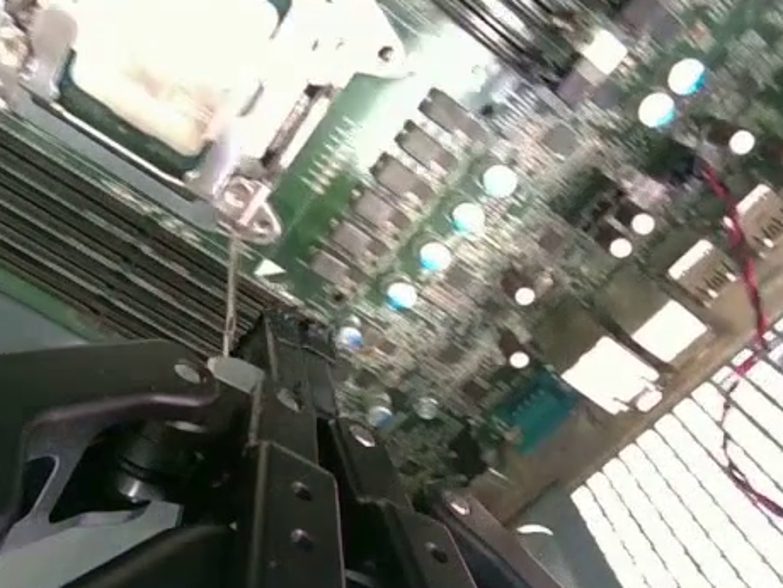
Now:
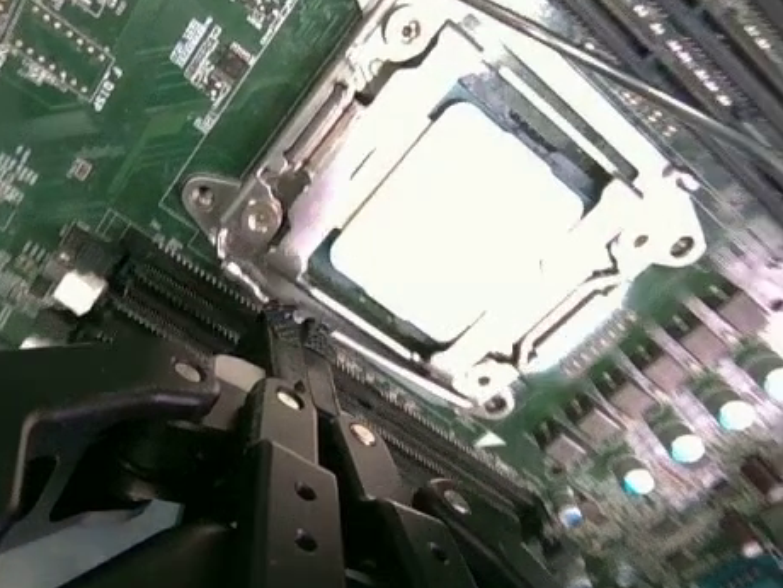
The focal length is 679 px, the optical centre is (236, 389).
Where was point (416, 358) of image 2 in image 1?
[173, 179]
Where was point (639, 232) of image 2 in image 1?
[336, 37]
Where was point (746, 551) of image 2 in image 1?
[515, 361]
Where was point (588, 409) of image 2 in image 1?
[340, 224]
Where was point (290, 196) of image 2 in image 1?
[27, 23]
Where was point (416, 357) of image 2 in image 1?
[172, 177]
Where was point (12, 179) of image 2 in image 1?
out of view
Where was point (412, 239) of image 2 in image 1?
[137, 55]
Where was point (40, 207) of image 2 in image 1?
out of view
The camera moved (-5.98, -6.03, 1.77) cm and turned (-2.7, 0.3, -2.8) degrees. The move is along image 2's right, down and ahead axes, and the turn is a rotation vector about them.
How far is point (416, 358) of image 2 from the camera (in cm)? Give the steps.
Same point in image 1: (173, 179)
Lens distortion: small
Corrected for the turn = (173, 179) rotated by (2.7, -0.3, 2.8) degrees = (180, 140)
Parallax in x = 180 - 416 = -236 px
Pixels from centre = 180 - 236 = -56 px
Depth = (focal length * move right - pixels from centre * move ahead) / parallax = (679 * (-5.98) - (-56) * 1.77) / (-236) = (-4060.42 - (-99.12)) / (-236) = -3961.3 / (-236) = 16.8 cm
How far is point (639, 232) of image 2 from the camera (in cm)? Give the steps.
Same point in image 1: (336, 37)
Lens distortion: small
Corrected for the turn = (336, 37) rotated by (2.7, -0.3, 2.8) degrees = (353, 1)
Parallax in x = 353 - 639 = -286 px
Pixels from centre = 353 - 236 = 117 px
Depth = (focal length * move right - pixels from centre * move ahead) / parallax = (679 * (-5.98) - 117 * 1.77) / (-286) = (-4060.42 - 207.09) / (-286) = -4267.51 / (-286) = 14.9 cm
